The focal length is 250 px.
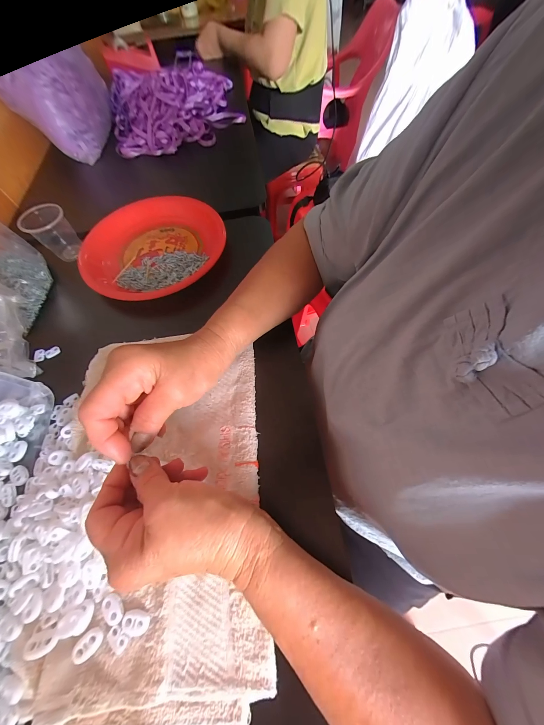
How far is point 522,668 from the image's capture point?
147 mm

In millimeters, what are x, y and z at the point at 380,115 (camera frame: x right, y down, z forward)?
(472, -1076, 1084)

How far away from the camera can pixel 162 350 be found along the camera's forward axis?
19.4 centimetres

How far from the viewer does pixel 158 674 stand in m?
0.194

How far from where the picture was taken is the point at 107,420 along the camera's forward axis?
0.176m

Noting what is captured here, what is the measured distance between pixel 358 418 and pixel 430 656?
16.6 centimetres

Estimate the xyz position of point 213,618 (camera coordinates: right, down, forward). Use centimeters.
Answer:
(-4.9, 21.7, 21.1)

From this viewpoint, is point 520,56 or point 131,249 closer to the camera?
point 520,56

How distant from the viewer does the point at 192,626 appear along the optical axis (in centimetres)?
20.9

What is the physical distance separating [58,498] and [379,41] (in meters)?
2.107

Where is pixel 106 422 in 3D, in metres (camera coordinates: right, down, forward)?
(-0.117, 0.043, 0.175)

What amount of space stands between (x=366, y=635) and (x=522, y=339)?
0.665 feet

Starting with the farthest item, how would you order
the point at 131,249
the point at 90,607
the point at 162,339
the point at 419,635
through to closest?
the point at 131,249, the point at 162,339, the point at 90,607, the point at 419,635

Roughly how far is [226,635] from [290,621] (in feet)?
0.306

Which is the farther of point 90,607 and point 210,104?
point 210,104

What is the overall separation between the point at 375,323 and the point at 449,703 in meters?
0.254

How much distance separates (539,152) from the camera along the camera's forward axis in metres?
0.134

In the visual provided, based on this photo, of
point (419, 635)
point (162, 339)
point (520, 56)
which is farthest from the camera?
point (162, 339)

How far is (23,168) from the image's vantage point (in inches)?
19.83

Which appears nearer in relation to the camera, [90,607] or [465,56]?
[90,607]

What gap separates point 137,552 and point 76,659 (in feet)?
0.487

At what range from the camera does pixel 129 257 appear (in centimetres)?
40.7

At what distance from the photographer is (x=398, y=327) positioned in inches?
7.87
